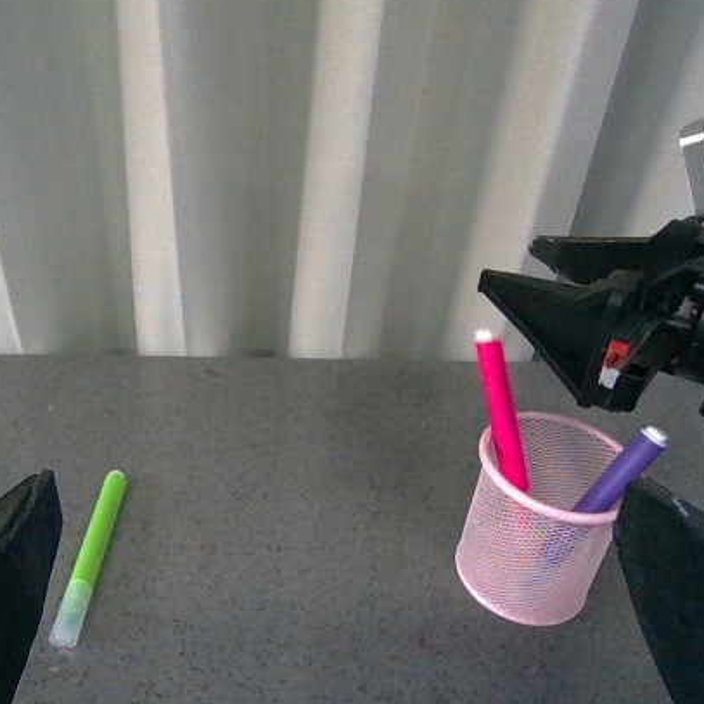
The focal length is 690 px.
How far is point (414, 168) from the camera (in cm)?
59.9
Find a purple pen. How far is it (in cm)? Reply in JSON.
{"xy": [647, 443], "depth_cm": 35.4}
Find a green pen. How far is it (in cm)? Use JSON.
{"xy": [83, 580], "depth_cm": 41.0}
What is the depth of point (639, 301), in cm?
29.0
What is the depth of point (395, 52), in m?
0.516
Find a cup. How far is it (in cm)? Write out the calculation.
Pixel: (530, 556)
Edge pixels: (517, 622), (561, 416)
Span in the image = √((561 - 517)² + (622 - 416)²) = 211 px
True span ≈ 12.7 cm
Distance = focal length · true span / span in the image = 690 · 12.7 / 211 = 41.5 cm
